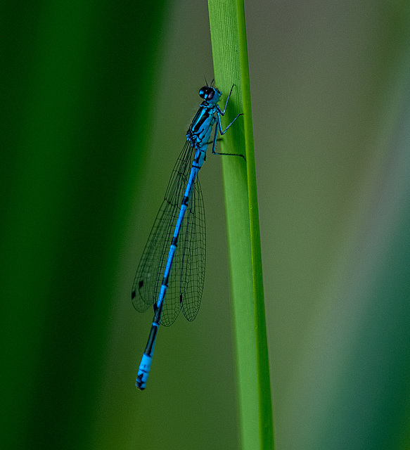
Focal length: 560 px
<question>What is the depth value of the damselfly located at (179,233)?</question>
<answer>Around 0.062 meters.</answer>
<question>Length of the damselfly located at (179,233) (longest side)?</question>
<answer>Around 0.034 meters.</answer>
